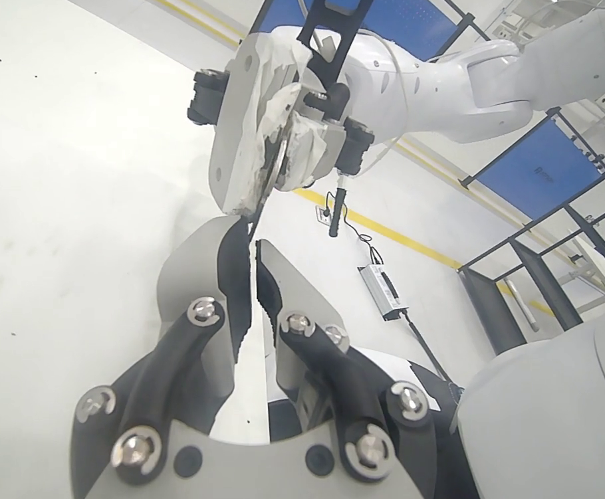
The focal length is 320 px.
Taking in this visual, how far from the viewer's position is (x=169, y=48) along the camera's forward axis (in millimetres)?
2077

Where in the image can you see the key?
(280,156)

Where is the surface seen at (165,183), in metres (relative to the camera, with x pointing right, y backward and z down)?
(-0.148, -0.329, -0.072)

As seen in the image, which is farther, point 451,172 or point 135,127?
point 451,172

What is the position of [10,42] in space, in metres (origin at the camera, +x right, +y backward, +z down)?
(-0.328, -0.299, -0.235)

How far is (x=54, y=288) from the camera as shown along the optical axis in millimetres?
200

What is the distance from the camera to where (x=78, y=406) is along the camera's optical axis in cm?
6.7

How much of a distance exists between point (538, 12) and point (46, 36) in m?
4.85

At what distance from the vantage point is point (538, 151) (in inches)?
153.25

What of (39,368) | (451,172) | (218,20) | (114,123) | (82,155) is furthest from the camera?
(451,172)

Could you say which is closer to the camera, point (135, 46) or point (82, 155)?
point (82, 155)

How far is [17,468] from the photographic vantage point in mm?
142

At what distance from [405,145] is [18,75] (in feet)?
12.37

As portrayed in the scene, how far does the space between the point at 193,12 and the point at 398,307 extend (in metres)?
2.87

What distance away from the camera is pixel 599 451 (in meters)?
0.29

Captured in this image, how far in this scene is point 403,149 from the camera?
3.52 metres

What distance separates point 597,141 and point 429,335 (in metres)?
4.12

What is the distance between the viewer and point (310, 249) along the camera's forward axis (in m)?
1.57
